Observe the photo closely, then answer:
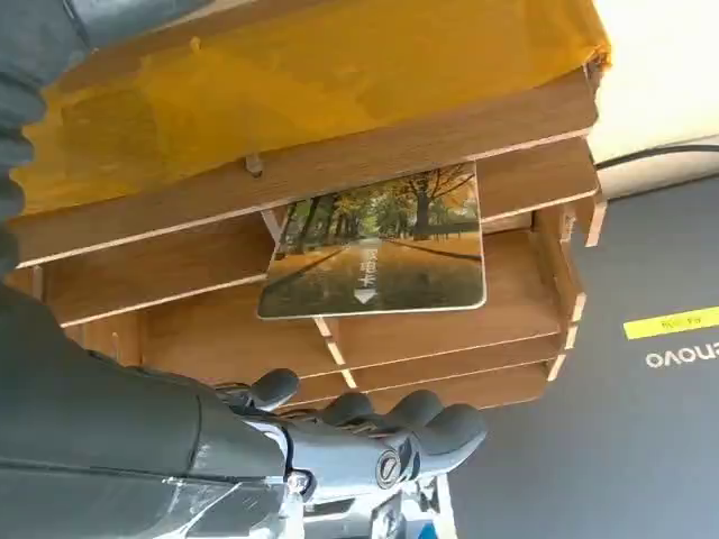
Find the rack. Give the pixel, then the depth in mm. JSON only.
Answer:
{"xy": [324, 168], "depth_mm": 139}

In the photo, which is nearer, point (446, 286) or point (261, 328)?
point (446, 286)

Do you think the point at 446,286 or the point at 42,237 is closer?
the point at 446,286

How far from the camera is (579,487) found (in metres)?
0.312

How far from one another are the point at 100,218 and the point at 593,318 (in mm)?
319

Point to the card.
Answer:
(374, 246)

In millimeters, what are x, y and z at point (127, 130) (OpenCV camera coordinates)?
(-74, -44, 153)

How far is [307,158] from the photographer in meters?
0.141

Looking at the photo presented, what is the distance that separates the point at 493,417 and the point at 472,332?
0.503 ft

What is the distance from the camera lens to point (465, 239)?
0.383ft

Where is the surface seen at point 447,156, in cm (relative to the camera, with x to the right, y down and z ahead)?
(2.4, -3.1, 13.3)

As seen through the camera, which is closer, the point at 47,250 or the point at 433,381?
the point at 47,250

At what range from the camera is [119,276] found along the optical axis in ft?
0.582

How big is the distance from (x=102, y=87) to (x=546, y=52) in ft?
0.453

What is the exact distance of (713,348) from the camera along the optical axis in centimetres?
31.6

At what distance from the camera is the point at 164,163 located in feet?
0.485

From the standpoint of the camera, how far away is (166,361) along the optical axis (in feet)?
0.765

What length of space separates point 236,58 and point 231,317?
0.409 feet

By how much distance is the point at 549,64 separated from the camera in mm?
132
